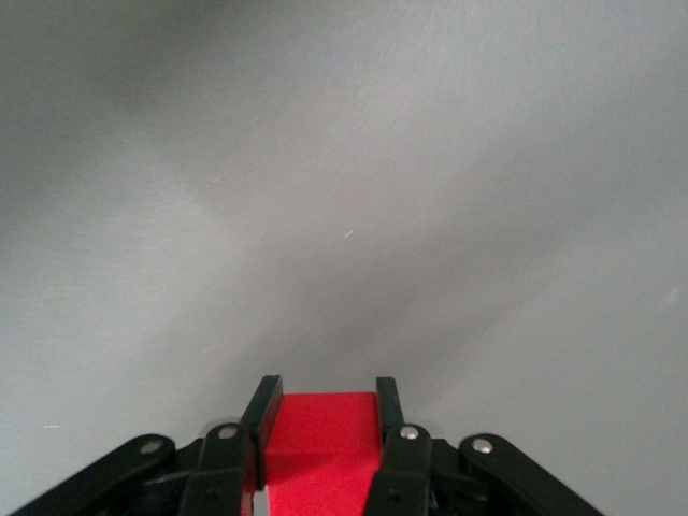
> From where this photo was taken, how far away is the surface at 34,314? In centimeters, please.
28.1 centimeters.
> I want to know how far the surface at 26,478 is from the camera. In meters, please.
It's about 0.317 meters away.
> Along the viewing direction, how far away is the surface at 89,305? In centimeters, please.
28.0 centimeters from the camera.
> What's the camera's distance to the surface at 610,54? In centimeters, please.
It's about 23.8 centimeters away.
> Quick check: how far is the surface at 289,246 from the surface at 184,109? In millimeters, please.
Roughly 103 millimeters.
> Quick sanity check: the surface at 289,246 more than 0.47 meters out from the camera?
no
